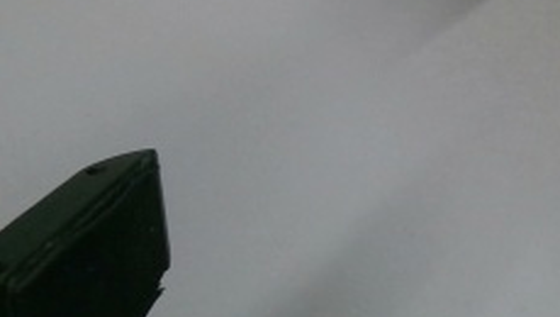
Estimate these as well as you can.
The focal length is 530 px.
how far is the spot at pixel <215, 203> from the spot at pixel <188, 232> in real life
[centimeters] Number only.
1.2
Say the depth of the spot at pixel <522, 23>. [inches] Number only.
8.6
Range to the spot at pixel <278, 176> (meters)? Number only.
0.179
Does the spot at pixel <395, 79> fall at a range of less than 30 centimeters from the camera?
yes
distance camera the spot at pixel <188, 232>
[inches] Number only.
6.7
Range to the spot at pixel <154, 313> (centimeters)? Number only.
15.5
